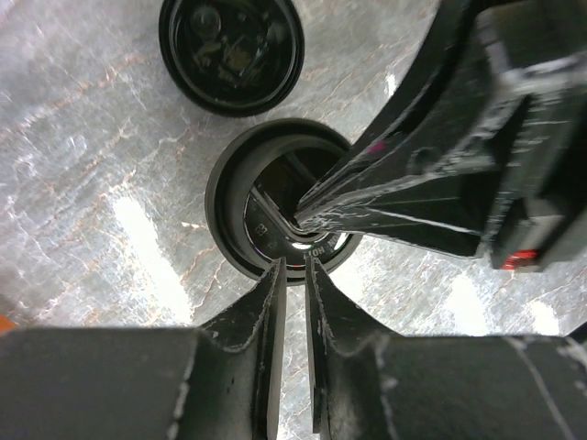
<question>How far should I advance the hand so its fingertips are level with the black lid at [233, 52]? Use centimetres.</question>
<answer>15.5 centimetres</answer>
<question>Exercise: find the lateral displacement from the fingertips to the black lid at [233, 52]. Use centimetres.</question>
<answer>4.1 centimetres left</answer>
